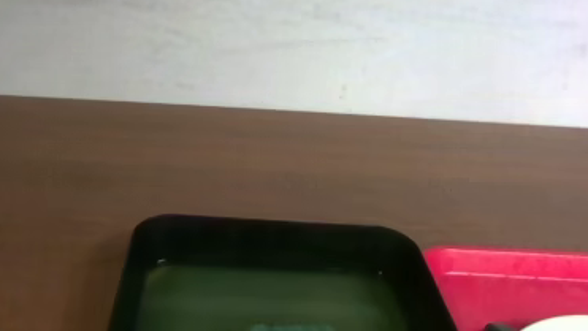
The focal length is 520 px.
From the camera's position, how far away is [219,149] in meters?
0.521

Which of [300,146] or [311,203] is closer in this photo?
[311,203]

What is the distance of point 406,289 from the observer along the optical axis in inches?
13.89

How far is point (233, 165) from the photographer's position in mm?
498

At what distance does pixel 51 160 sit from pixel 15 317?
198 millimetres

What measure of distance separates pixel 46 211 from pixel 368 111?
39.3 cm

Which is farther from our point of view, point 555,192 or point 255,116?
point 255,116

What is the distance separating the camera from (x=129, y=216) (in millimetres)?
403

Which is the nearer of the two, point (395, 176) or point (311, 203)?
point (311, 203)

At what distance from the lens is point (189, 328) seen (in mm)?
308

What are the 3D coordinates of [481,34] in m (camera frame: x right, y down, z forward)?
(0.207, -0.147, 0.610)

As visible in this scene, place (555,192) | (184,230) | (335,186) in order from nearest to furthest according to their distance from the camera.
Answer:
(184,230), (335,186), (555,192)

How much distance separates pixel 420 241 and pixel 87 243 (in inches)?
10.29

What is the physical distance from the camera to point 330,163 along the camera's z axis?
52.6 centimetres

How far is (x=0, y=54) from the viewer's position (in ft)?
1.798

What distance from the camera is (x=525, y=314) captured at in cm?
36.6

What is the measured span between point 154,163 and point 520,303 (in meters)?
0.323

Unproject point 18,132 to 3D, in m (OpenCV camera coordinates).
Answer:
(-0.285, -0.035, 0.500)

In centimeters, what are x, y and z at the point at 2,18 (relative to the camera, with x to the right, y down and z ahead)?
(-32.0, -16.3, 52.9)

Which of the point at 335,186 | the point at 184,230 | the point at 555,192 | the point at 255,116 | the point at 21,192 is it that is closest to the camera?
the point at 184,230

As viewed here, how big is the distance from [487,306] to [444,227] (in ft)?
0.311

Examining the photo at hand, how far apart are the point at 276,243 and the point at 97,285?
0.125 m

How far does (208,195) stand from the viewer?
0.447 m
